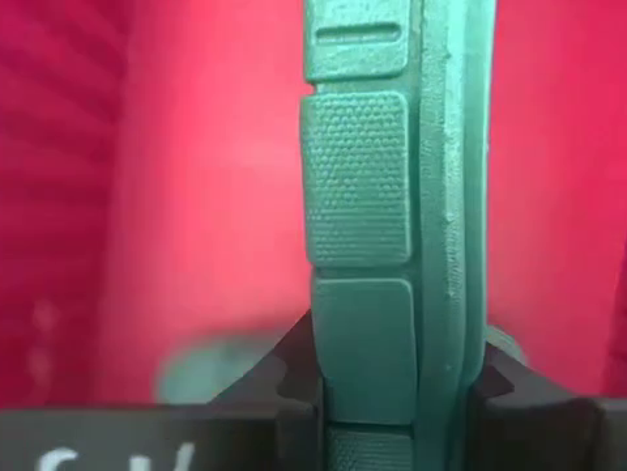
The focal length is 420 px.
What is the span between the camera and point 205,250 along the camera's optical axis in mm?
324

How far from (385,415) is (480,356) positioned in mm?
18

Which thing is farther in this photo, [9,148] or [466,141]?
[9,148]

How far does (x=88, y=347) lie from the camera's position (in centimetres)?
32.6

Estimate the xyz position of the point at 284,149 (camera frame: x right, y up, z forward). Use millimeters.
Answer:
(-21, 64, 318)

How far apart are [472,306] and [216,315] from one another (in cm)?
28.1

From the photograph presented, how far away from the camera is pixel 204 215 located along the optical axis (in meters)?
0.323

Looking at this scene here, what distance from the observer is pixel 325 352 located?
0.233 ft

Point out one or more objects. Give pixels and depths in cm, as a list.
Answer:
- treaded sole (362, 329): 6.8 cm

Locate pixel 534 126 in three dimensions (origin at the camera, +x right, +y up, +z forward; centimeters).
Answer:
(16.4, 8.1, 30.5)

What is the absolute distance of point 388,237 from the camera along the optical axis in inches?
2.57

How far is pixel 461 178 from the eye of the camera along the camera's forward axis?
0.063 meters

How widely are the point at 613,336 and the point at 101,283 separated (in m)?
0.386

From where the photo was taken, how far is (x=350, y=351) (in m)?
0.069

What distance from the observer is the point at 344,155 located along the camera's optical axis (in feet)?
0.214

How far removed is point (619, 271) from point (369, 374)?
32.1 centimetres

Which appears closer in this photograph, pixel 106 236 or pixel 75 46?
pixel 75 46

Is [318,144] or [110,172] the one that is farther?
[110,172]
